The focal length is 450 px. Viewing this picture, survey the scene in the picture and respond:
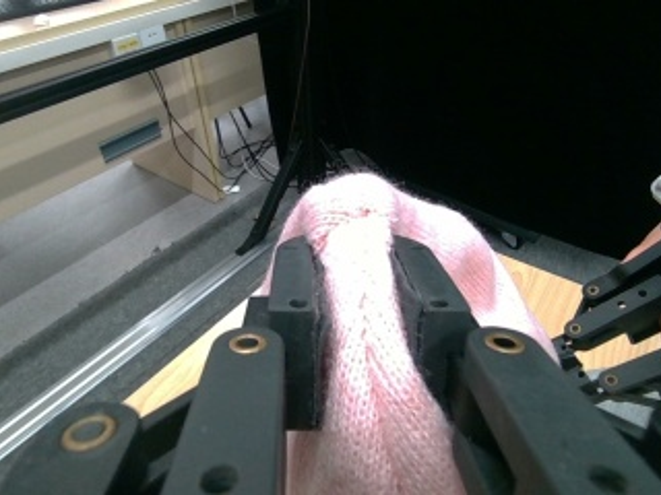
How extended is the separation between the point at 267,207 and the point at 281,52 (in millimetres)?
482

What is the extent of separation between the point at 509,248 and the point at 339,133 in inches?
28.59

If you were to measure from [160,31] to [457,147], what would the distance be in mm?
938

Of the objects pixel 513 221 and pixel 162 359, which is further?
pixel 513 221

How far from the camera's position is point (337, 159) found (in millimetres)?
1529

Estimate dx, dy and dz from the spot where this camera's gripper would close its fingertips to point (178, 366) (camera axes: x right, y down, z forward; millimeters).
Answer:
(-163, 117, 348)

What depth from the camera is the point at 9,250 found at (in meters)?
1.497

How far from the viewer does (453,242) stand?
13.0 centimetres

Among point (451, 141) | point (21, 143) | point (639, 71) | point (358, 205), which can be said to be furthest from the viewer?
point (451, 141)

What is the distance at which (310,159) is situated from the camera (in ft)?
4.983

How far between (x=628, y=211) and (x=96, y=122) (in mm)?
1451

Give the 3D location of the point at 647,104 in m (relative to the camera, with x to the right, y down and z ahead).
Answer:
(0.692, -0.314, 1.016)

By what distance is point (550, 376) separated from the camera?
0.213 feet

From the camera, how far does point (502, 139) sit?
128.5 cm

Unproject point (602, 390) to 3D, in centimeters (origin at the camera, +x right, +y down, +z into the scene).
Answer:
(12.8, 6.8, 21.8)

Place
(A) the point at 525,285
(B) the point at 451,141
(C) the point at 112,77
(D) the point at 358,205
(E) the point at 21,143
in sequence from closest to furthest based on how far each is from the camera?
(D) the point at 358,205, (A) the point at 525,285, (C) the point at 112,77, (E) the point at 21,143, (B) the point at 451,141

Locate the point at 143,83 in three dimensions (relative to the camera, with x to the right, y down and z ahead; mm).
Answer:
(-560, -492, 1306)

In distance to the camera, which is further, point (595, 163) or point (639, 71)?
point (595, 163)

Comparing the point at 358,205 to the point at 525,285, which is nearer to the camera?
the point at 358,205

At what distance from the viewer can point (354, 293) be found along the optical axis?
87 millimetres

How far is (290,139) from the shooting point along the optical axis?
4.899ft

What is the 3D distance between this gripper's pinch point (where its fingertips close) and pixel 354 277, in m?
0.025

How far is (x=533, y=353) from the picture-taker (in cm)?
7.0

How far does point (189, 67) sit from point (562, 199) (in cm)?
118.8

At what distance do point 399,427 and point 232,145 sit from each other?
2109 mm

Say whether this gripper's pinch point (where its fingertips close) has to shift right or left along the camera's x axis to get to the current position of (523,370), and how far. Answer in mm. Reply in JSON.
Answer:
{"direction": "right", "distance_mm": 25}

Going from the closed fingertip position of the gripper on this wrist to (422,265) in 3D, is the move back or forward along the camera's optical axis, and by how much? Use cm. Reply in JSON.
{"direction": "back", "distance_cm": 2.2}
